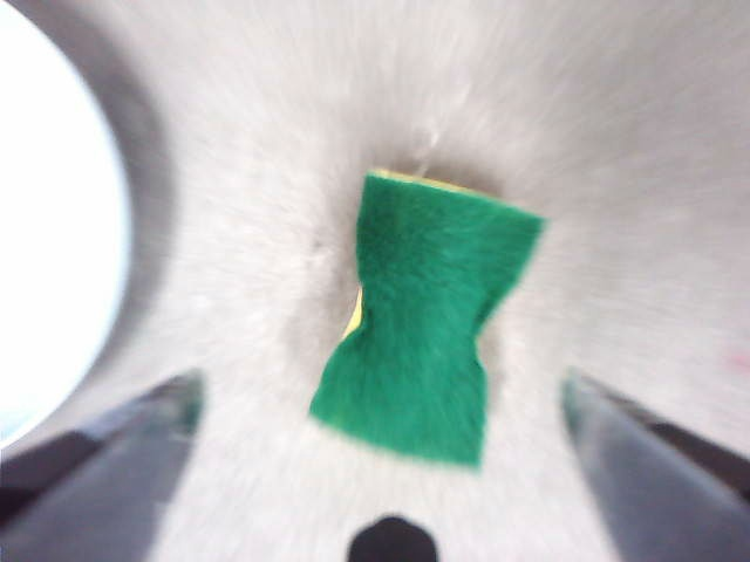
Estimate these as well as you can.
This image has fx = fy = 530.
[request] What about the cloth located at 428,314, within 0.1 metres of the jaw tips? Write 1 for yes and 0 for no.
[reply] 1
